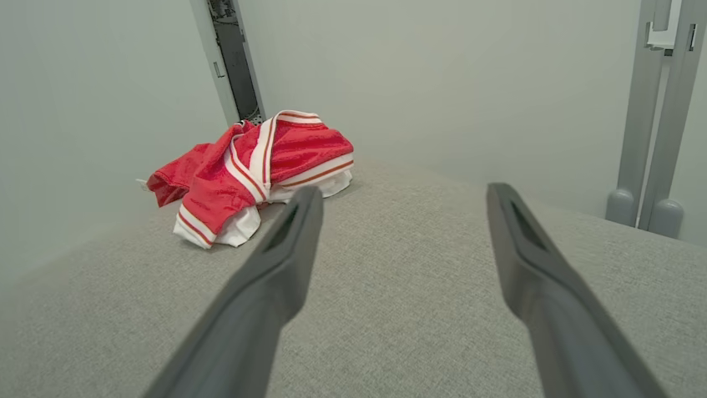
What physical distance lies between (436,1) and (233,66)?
2.416 feet

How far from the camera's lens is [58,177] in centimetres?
82.1

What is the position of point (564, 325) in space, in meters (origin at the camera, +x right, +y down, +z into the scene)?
(0.036, 0.022, 0.069)

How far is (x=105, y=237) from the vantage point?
525 millimetres

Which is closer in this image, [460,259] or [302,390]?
[302,390]

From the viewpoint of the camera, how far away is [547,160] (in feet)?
2.331

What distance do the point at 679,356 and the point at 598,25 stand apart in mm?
503

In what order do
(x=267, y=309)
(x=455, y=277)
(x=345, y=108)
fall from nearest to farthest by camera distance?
(x=267, y=309) → (x=455, y=277) → (x=345, y=108)

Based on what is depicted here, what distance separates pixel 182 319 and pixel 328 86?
2.589 ft

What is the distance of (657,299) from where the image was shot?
0.915ft

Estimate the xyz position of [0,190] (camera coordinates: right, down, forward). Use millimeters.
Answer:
(-625, -16, 768)

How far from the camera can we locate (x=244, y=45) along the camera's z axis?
1231 mm

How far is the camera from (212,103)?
97.9 cm

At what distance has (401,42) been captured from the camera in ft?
2.697

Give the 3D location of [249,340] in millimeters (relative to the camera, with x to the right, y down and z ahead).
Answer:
(-18, 24, 76)

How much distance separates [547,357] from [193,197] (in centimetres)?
41.9

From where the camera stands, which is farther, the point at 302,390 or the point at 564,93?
the point at 564,93

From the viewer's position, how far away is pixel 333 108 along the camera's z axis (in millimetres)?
1063

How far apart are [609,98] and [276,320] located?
2.215 feet

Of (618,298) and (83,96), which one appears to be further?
(83,96)

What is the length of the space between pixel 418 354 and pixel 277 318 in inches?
8.36

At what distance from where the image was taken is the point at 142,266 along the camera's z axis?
0.436 meters

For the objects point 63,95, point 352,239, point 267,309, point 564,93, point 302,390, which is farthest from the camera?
point 63,95
